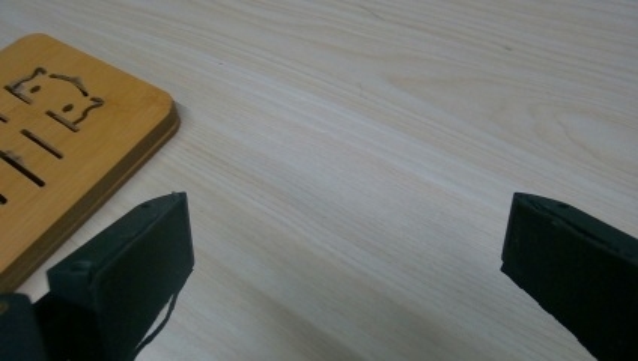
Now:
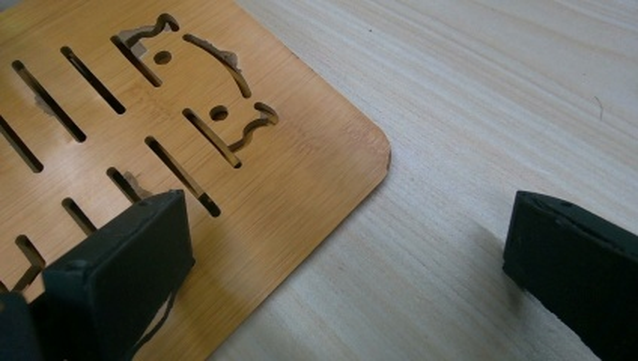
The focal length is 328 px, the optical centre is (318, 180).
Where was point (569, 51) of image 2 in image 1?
[346, 58]
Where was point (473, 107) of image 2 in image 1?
[286, 101]
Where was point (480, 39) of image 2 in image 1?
[292, 59]
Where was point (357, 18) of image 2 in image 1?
[211, 57]
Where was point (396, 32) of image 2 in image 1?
[237, 62]
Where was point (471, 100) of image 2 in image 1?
[285, 97]
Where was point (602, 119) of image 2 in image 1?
[363, 96]
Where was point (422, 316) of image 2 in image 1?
[252, 228]
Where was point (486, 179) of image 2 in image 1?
[293, 143]
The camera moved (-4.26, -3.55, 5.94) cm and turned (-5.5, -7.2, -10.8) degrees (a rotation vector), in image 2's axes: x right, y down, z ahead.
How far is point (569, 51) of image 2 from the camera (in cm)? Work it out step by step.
Match in image 1: (346, 58)
Lens distortion: small
Without the rotation = (346, 58) rotated by (5.5, 7.2, 10.8) degrees = (417, 29)
Shift in x = 417 − 569 = -152 px
Pixels from centre = 417 − 318 = 99 px
Depth = (focal length × move right − pixels from centre × move ahead) / shift = (328 × (-4.26) − 99 × 5.94) / (-152) = (-1397.28 − 588.06) / (-152) = -1985.34 / (-152) = 13.1 cm
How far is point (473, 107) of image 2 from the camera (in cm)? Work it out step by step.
Match in image 1: (286, 101)
Lens distortion: small
Without the rotation = (286, 101) rotated by (5.5, 7.2, 10.8) degrees = (346, 66)
Shift in x = 346 − 473 = -127 px
Pixels from centre = 346 − 318 = 28 px
Depth = (focal length × move right − pixels from centre × move ahead) / shift = (328 × (-4.26) − 28 × 5.94) / (-127) = (-1397.28 − 166.32) / (-127) = -1563.6 / (-127) = 12.3 cm
